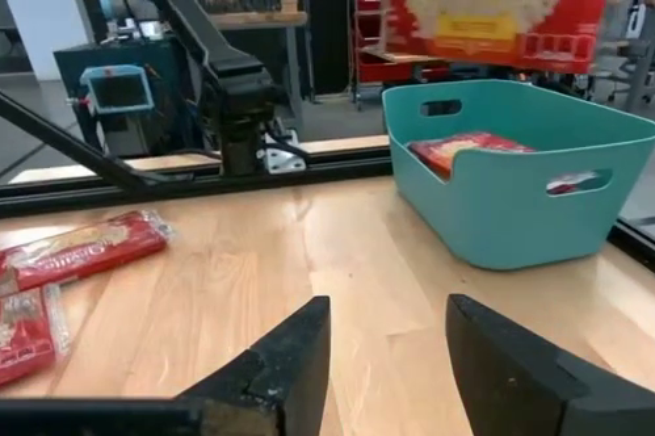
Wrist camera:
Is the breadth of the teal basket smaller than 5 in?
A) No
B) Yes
A)
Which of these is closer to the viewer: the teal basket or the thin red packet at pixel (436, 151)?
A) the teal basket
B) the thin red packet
A)
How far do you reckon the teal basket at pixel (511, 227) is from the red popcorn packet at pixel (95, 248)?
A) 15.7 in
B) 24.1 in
A)
